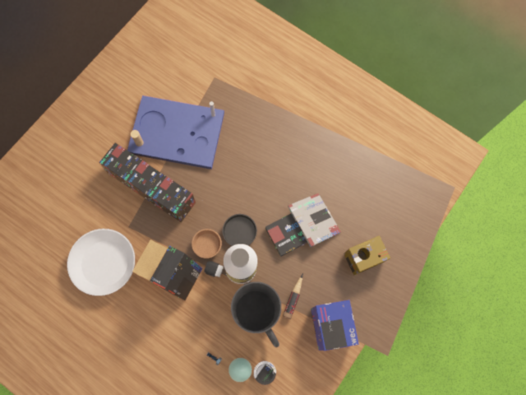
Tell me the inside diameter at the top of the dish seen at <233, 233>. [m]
0.061
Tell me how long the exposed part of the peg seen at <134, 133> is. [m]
0.045
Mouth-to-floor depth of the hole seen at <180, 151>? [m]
0.008
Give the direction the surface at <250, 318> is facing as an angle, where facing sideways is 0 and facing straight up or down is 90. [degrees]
90
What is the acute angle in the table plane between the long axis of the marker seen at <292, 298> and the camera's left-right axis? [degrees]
69
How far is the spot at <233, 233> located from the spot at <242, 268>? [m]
0.137
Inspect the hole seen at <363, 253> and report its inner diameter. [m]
0.022
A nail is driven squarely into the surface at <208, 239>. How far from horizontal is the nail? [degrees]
89
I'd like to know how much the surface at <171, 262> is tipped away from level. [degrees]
12
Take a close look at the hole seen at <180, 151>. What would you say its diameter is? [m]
0.015
